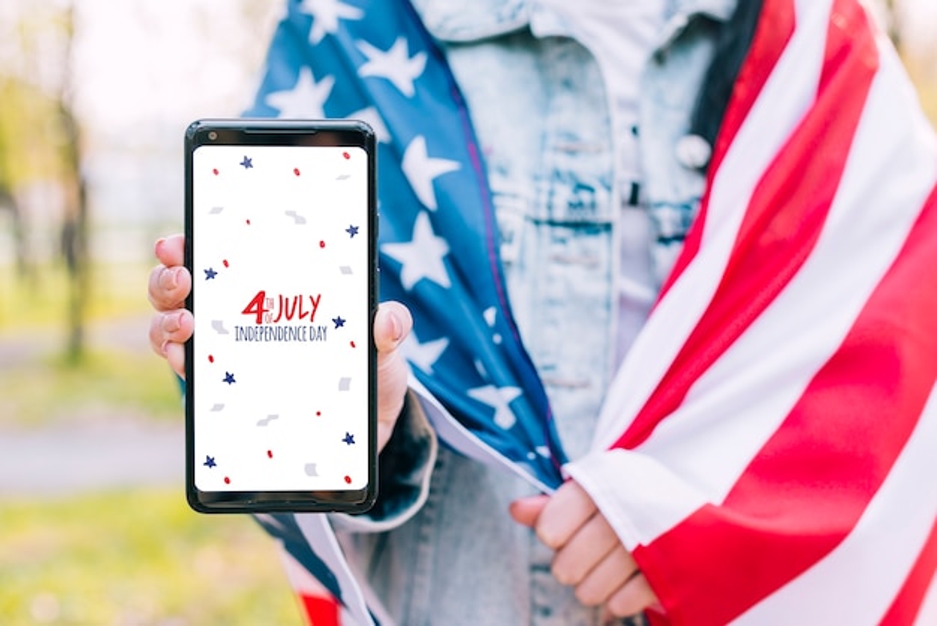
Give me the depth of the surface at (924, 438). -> 720 mm or so.
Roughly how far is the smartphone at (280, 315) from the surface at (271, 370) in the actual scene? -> Around 23 mm.
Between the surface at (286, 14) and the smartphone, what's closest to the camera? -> The smartphone is closer to the camera.
